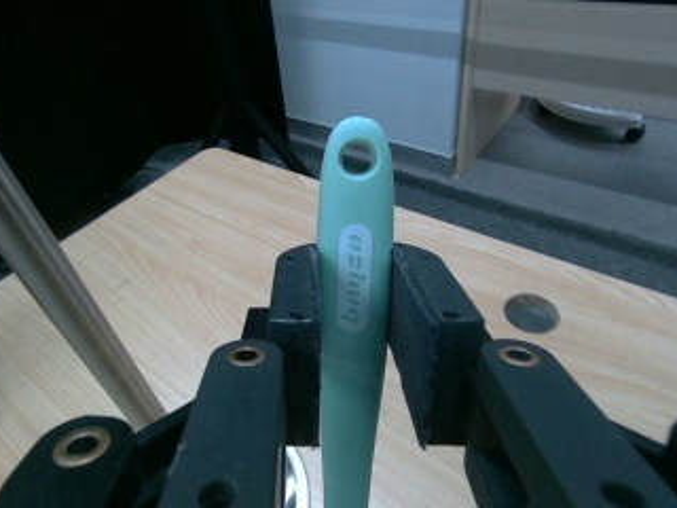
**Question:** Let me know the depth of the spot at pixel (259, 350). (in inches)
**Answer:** 2.8 in

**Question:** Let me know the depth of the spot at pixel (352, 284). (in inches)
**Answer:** 4.0 in

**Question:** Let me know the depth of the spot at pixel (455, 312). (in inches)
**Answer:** 3.0 in

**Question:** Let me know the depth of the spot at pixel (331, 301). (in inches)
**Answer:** 4.1 in

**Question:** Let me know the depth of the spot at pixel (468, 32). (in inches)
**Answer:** 52.4 in

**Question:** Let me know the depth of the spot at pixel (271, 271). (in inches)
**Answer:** 20.5 in

